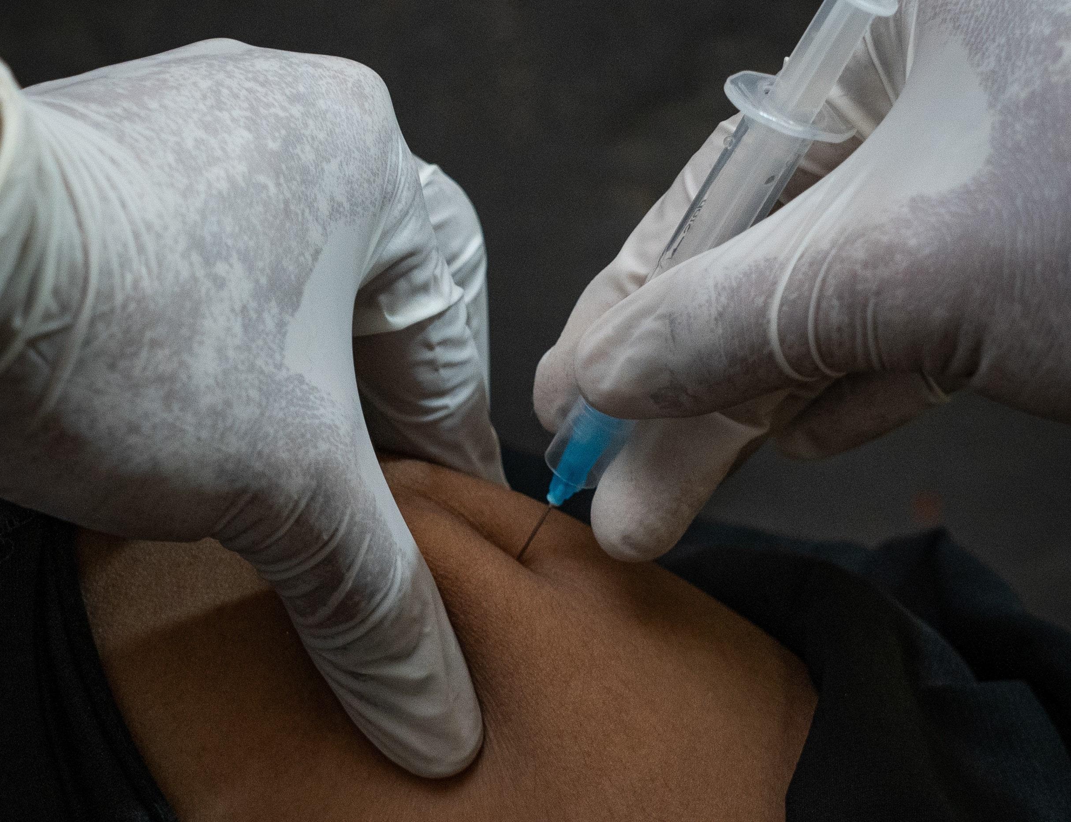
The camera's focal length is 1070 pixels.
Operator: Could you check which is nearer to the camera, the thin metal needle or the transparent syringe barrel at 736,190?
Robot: the transparent syringe barrel
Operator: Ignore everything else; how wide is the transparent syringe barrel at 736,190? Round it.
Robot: 1 cm
